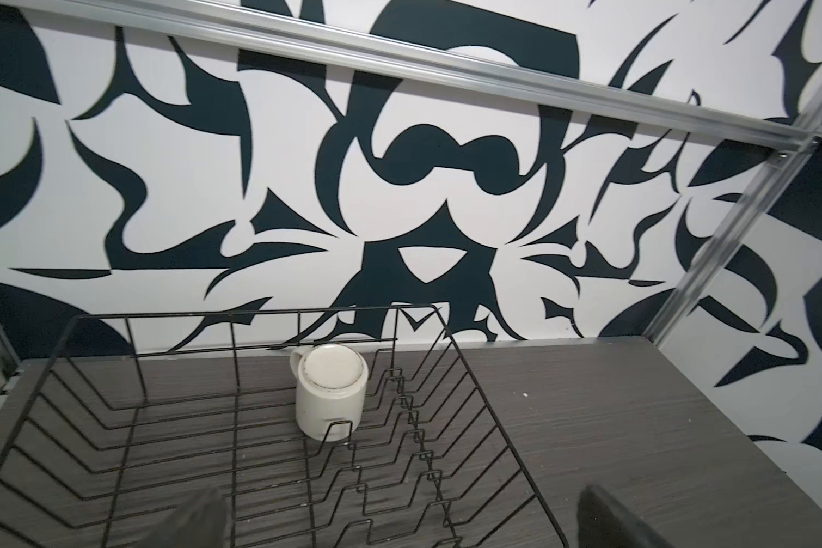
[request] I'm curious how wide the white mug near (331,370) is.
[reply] Probably around 80 mm.
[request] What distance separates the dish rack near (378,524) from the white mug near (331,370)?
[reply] Best guess: 171 mm.
